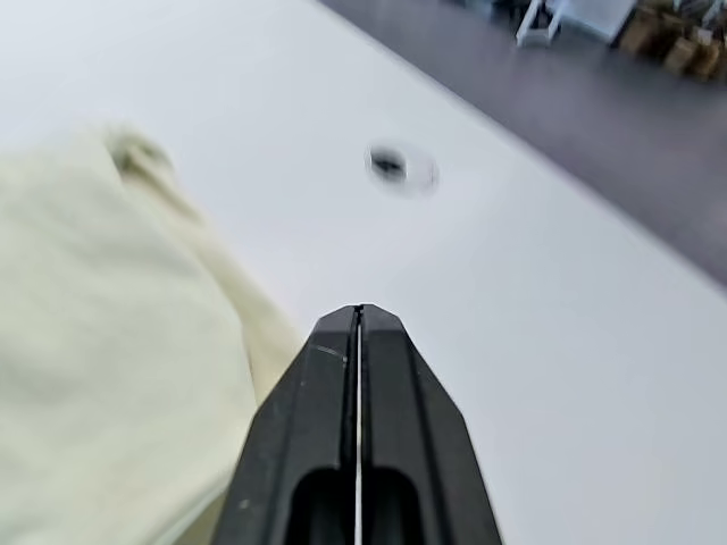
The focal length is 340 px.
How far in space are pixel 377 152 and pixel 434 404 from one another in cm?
23.7

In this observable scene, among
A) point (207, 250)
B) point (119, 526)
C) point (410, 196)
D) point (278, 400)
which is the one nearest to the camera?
point (278, 400)

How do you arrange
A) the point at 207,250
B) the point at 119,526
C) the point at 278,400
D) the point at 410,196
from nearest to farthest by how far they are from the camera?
the point at 278,400
the point at 119,526
the point at 207,250
the point at 410,196

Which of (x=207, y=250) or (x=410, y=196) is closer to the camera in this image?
(x=207, y=250)

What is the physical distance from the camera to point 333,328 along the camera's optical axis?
0.256 ft

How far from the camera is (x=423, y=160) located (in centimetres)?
26.8

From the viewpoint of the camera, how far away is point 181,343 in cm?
14.2

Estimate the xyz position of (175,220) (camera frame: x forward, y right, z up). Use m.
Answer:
(0.184, -0.100, 0.038)

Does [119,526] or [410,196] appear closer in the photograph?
[119,526]

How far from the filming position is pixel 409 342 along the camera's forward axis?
0.245 ft

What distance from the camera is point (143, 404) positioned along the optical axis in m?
0.124

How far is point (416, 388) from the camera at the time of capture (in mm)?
65

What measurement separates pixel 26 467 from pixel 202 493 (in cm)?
5.4

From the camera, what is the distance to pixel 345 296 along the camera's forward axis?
0.178 metres

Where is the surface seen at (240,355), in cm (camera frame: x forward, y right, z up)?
(14.4, -5.1, -2.7)

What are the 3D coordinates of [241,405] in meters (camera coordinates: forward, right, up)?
(0.129, -0.045, -0.043)

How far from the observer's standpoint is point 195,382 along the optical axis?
13.3 cm

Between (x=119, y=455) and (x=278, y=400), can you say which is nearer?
(x=278, y=400)

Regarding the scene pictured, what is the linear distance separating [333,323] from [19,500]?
0.362 ft

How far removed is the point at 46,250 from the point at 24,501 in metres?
0.100

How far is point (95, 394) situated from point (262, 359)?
0.190 ft

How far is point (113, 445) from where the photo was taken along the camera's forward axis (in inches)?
4.48

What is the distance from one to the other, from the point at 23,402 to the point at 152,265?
0.069m
